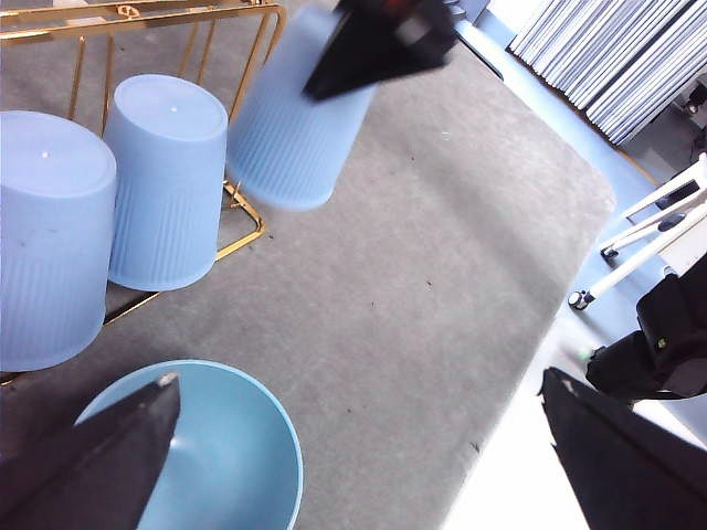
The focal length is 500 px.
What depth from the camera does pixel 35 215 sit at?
201 millimetres

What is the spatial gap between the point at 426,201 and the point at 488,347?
0.183 meters

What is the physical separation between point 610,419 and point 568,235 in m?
0.647

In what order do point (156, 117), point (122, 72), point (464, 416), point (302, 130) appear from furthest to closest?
point (122, 72) > point (464, 416) > point (302, 130) > point (156, 117)

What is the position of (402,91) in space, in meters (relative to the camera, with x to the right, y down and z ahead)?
(0.056, -0.241, 0.693)

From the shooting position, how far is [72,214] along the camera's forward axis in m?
0.210

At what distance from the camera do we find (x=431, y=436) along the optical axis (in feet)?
1.316

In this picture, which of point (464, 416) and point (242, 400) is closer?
point (242, 400)

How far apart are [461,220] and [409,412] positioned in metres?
0.265

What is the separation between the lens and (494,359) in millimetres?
485

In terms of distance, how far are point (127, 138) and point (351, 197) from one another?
292mm

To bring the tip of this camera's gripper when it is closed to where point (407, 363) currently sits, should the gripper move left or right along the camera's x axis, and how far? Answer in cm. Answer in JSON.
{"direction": "right", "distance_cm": 3.8}

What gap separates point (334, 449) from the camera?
35.7cm

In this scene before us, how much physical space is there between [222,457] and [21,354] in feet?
0.405

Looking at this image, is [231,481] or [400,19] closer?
[400,19]

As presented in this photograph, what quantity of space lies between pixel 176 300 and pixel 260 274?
0.072 metres

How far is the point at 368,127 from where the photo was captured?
1.983 ft

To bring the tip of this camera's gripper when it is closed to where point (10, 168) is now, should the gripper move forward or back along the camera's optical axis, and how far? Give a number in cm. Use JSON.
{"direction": "forward", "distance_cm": 7.4}

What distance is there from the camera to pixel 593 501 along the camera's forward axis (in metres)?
0.099

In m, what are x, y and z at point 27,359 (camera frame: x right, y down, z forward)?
(-0.164, 0.046, 0.247)

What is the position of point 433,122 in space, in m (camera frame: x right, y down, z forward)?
(0.098, -0.196, 0.686)

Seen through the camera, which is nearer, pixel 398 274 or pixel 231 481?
pixel 231 481

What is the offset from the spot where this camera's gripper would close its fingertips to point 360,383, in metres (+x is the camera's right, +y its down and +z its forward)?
(-0.002, 0.064, 0.274)

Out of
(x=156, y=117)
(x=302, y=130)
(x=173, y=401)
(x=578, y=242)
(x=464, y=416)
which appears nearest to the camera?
(x=173, y=401)

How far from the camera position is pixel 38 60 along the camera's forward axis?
16.59 inches

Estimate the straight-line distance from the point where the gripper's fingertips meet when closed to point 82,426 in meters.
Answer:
0.061

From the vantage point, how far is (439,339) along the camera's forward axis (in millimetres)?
466
